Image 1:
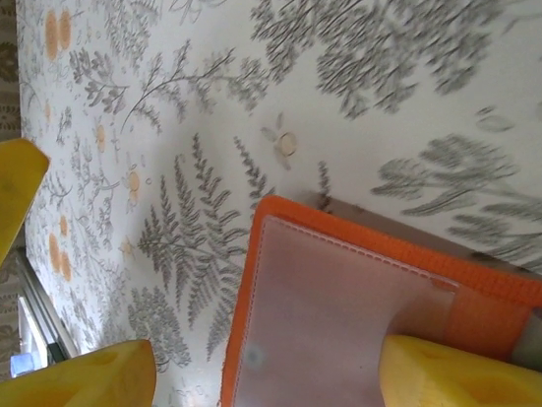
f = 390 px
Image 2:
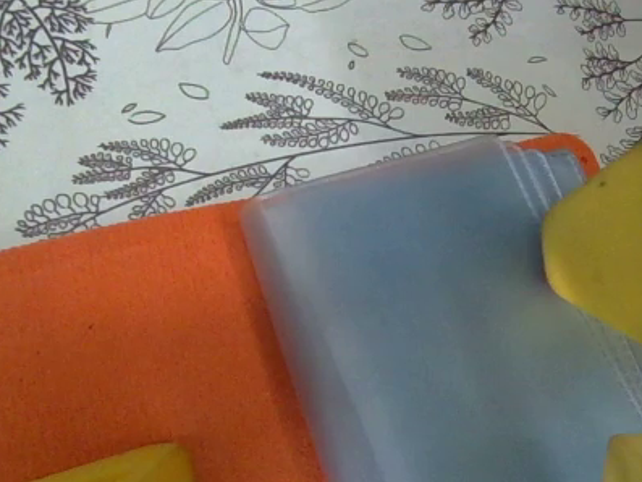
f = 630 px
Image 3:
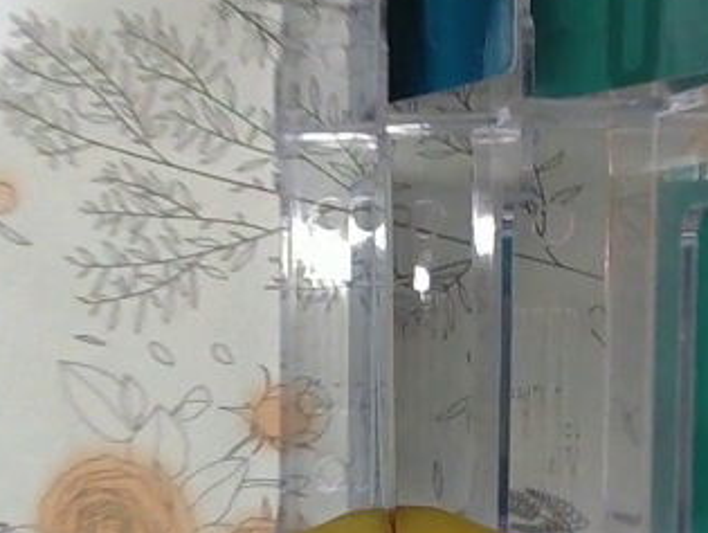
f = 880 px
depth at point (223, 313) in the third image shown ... 21.5 centimeters
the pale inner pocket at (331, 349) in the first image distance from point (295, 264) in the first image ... 2.6 centimeters
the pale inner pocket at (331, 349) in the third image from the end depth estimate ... 10.8 centimeters
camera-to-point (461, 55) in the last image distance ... 14.1 centimeters
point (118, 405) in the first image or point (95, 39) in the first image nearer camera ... point (118, 405) in the first image
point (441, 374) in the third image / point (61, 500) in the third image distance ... 10.2 centimeters
